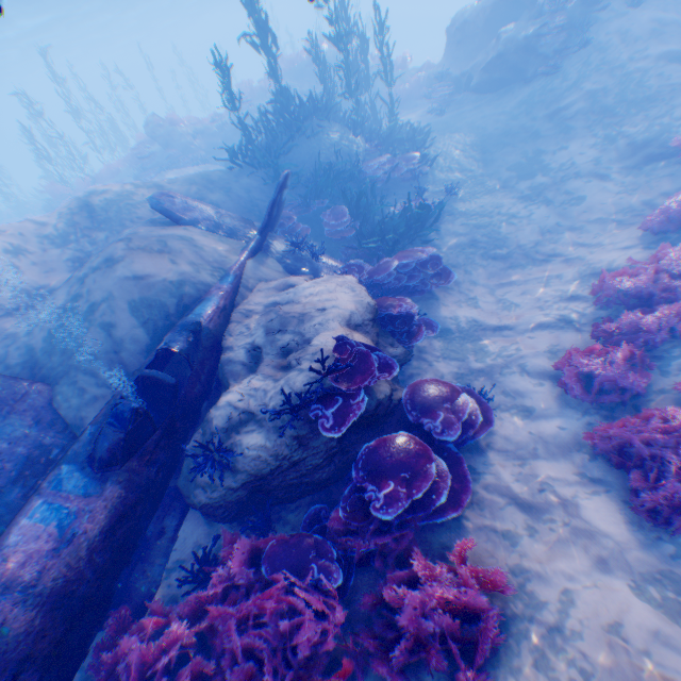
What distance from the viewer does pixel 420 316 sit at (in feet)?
23.8

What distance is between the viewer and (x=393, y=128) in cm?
1330

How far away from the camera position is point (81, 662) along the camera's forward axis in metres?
4.15

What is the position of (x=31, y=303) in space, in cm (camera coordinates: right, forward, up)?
(-714, 786, 85)

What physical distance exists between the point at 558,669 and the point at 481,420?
9.73 ft

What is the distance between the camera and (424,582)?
3725 mm

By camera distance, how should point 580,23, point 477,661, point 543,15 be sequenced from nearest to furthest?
point 477,661 → point 580,23 → point 543,15

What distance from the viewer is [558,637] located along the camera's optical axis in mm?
3416

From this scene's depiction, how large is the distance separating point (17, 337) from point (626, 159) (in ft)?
51.8

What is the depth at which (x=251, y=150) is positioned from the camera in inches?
470

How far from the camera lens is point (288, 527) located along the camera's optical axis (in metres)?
4.97

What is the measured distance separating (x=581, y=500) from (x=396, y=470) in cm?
266

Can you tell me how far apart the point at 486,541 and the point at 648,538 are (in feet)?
6.03

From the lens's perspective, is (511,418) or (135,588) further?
(511,418)

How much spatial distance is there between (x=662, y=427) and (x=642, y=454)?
49 cm

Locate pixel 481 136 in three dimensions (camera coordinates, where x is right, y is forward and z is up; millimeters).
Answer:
(5383, 13000, 7780)

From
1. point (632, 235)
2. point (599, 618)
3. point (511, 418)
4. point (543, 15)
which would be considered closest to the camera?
point (599, 618)

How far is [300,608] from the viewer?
367 centimetres

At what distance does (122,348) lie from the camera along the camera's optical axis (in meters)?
5.93

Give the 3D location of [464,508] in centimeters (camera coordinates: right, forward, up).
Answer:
(173, 475, -234)

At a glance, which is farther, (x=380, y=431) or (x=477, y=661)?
(x=380, y=431)

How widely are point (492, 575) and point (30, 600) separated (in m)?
4.73

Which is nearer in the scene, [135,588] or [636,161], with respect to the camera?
[135,588]
